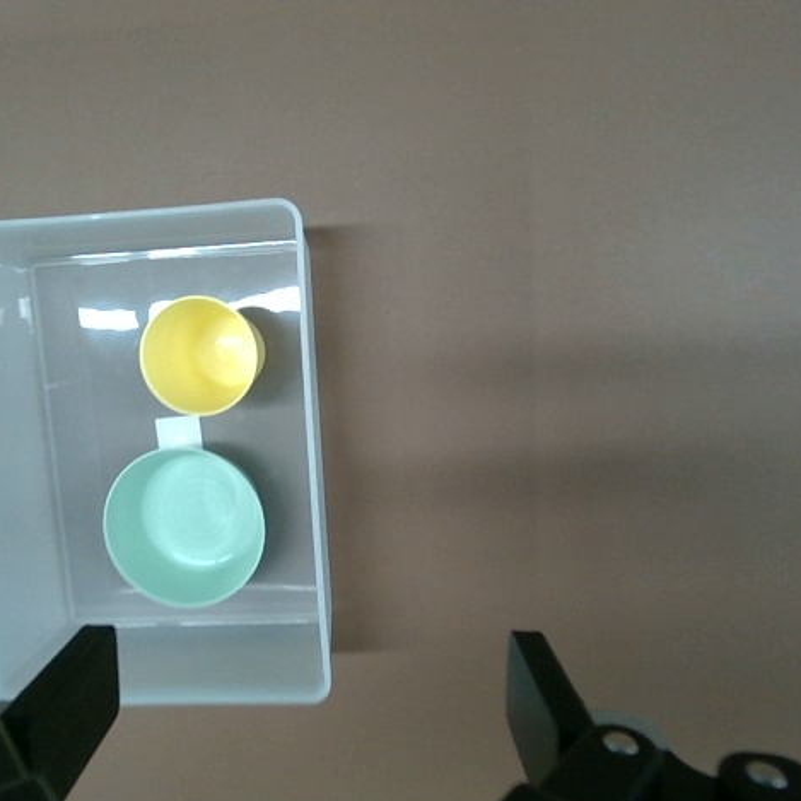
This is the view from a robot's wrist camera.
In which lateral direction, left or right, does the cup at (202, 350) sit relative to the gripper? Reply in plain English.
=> With respect to the fingers, the cup at (202, 350) is located on the left.
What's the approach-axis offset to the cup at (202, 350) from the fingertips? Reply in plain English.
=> The gripper's remaining advance to be level with the cup at (202, 350) is 13.7 inches.
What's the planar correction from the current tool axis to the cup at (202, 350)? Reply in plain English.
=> The sideways and vertical offset from the gripper's axis to the cup at (202, 350) is 4.2 inches left and 3.2 inches up.
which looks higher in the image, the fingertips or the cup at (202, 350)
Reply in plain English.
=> The cup at (202, 350) is higher in the image.
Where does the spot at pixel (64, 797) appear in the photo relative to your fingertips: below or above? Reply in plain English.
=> In the photo, the spot at pixel (64, 797) is below the fingertips.
